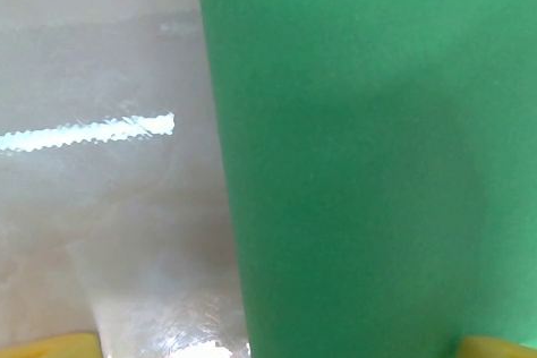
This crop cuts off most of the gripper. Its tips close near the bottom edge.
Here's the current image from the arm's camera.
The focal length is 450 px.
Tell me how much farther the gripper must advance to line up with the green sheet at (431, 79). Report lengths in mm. Approx. 9 millimetres.
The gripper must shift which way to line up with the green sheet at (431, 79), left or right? From what I can see, right.
